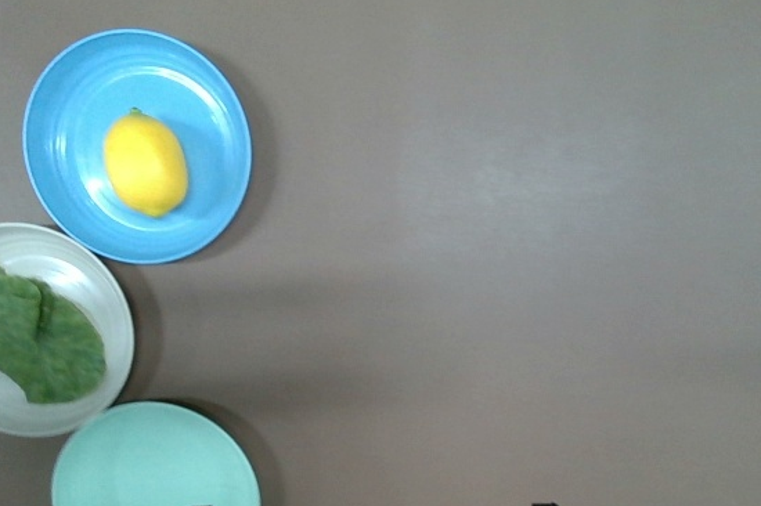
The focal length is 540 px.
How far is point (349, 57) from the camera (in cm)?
47.7
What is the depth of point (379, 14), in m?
0.471
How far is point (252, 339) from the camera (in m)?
0.516
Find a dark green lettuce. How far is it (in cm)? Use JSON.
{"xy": [42, 342], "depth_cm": 50.0}
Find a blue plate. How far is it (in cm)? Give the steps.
Location: (112, 72)
Opposite edges: (83, 39), (191, 253)
Size in the image = √((191 - 83)² + (253 - 39)²) = 240 px
Real size ≈ 19.9 cm
Distance = focal length · real size / size in the image = 540 · 19.9 / 240 = 44.8 cm
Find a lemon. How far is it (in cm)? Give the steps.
Location: (144, 156)
Opposite edges: (113, 187), (178, 140)
Size in the image = √((178 - 113)² + (187 - 140)²) = 80 px
Real size ≈ 6.6 cm
Distance = focal length · real size / size in the image = 540 · 6.6 / 80 = 44.5 cm
